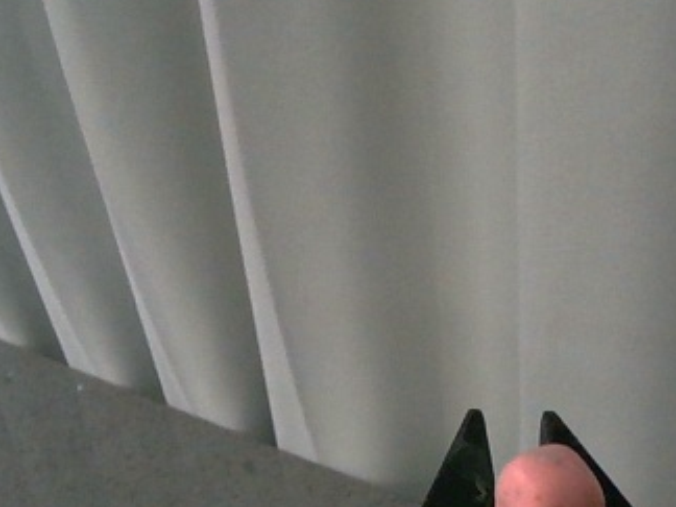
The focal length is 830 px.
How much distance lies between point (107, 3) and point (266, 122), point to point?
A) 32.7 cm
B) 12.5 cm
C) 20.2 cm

B

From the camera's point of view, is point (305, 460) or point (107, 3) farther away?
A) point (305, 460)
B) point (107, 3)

A

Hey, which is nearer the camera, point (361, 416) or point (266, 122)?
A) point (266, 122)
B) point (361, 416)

A

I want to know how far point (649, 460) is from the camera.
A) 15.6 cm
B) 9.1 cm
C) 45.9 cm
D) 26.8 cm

C

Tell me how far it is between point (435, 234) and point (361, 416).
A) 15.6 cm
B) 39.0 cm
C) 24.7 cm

A

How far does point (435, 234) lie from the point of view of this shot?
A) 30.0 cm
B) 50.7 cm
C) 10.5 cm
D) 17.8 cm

B

